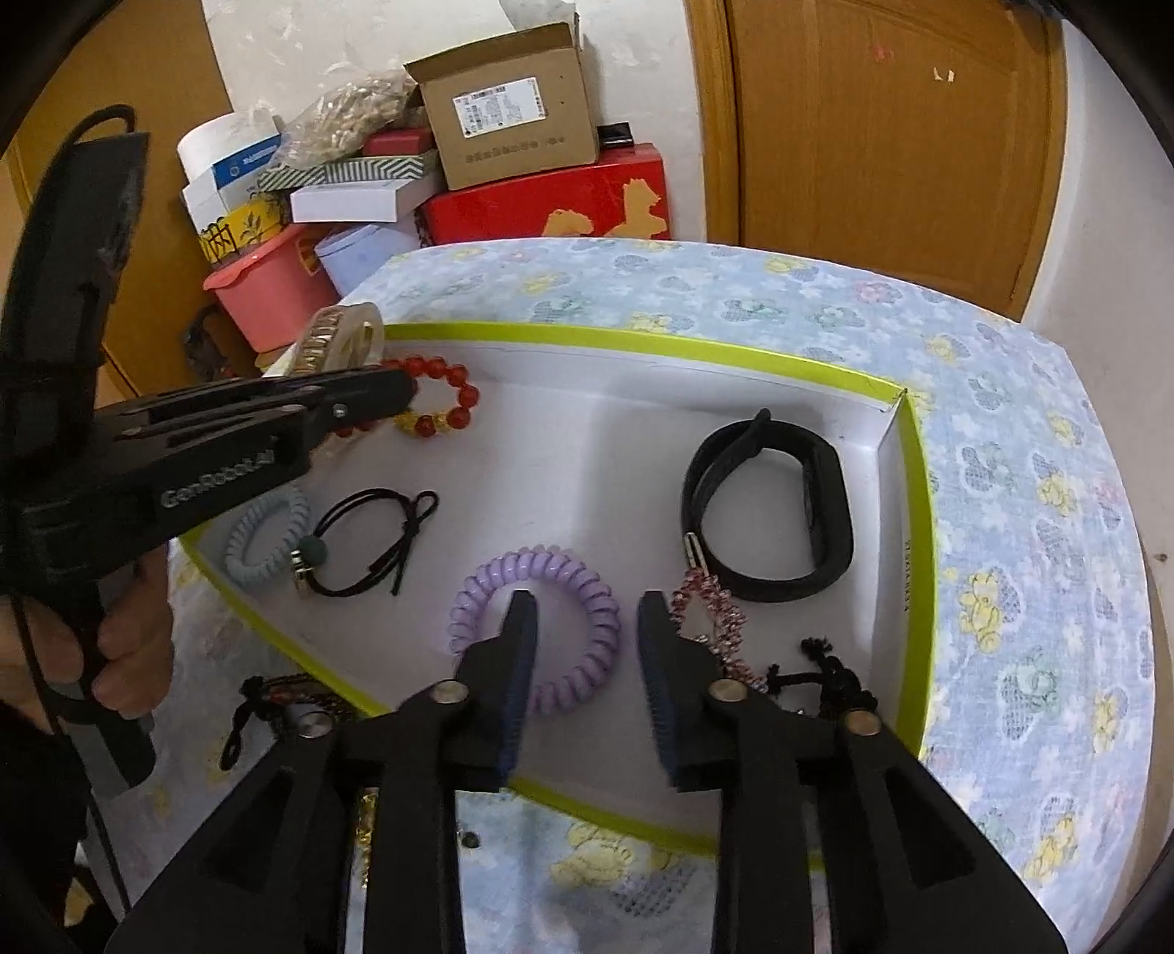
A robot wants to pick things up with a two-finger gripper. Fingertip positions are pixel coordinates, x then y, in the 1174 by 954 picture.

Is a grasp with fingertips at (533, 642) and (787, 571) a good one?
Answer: No

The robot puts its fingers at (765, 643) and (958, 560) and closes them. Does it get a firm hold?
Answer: No

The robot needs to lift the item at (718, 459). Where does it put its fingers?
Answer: [[646, 562], [850, 483]]

